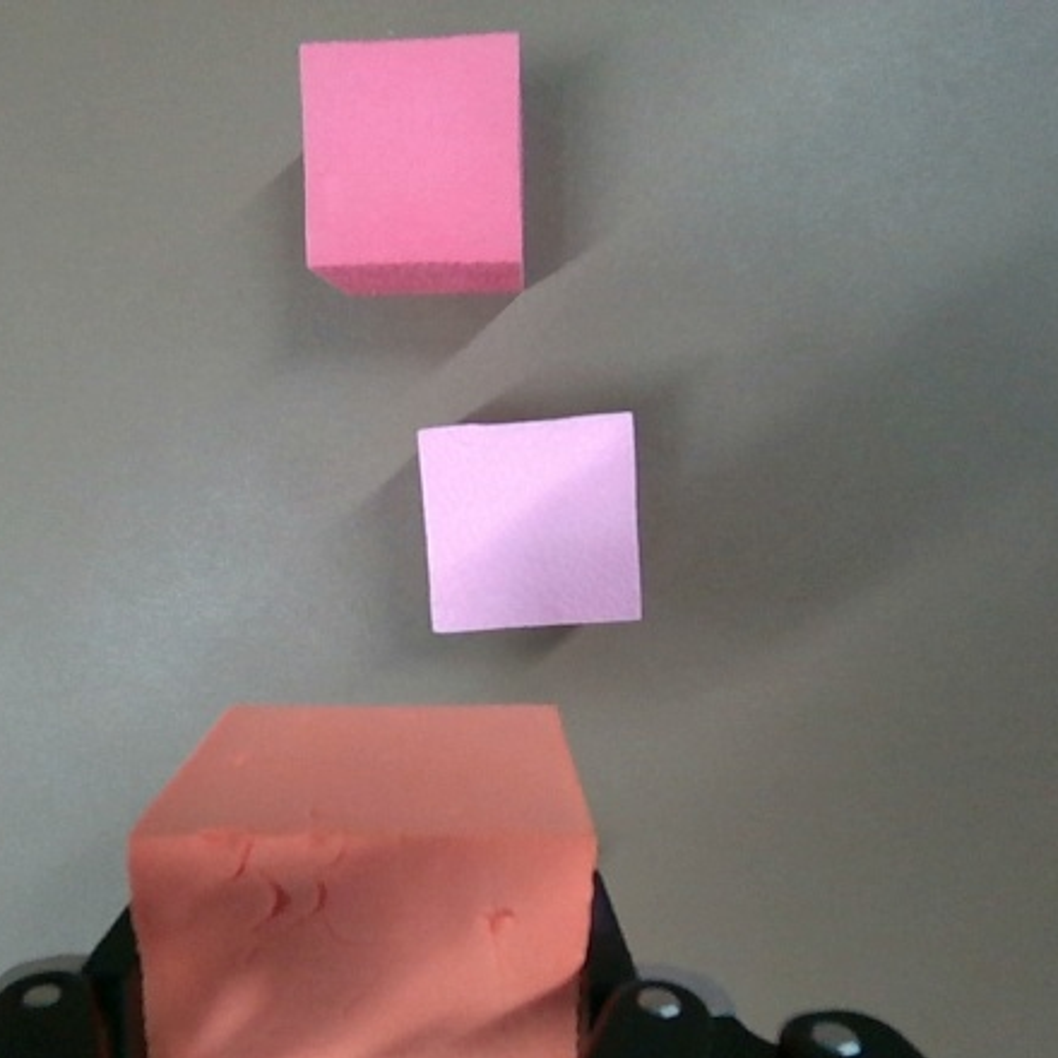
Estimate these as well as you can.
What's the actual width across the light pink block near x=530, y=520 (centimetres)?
Looks like 6.1 cm.

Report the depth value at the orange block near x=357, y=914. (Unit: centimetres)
Depth: 12.1 cm.

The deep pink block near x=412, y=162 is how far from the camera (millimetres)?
About 253 mm from the camera.

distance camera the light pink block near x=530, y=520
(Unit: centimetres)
I'd say 26.5 cm.

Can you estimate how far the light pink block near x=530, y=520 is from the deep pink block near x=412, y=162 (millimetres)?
Best guess: 103 mm.

